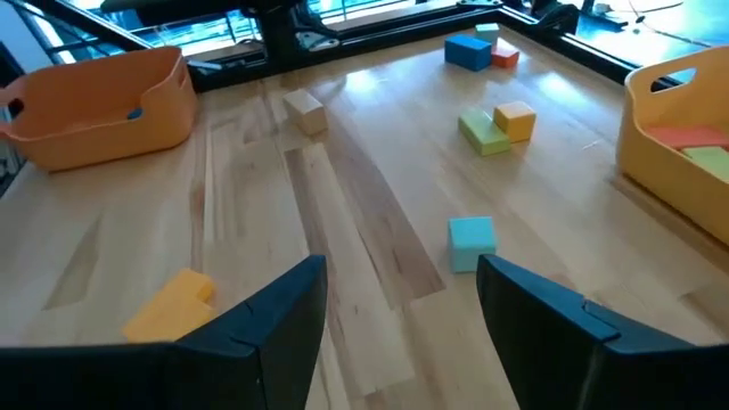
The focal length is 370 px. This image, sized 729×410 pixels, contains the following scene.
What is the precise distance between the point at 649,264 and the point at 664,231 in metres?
0.039

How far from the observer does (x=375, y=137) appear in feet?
1.362

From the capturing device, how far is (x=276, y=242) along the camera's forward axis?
0.314m

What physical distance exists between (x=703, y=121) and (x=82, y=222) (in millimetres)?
602

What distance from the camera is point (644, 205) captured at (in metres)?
0.301

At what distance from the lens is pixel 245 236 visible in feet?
1.062

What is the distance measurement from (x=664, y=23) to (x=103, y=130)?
10.416 feet

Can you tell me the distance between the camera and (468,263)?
26.3cm

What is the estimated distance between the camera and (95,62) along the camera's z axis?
18.42 inches

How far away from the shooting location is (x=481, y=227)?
0.263m

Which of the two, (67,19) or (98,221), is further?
(67,19)

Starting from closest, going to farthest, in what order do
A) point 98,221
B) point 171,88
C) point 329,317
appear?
point 329,317 < point 98,221 < point 171,88

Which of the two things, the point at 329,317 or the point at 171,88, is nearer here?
the point at 329,317

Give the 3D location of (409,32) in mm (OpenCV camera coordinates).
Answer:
(61, -281, 598)

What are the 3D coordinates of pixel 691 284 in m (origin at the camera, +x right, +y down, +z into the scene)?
(0.215, 0.052, 0.246)

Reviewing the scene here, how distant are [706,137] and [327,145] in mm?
348

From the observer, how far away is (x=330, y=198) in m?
0.347

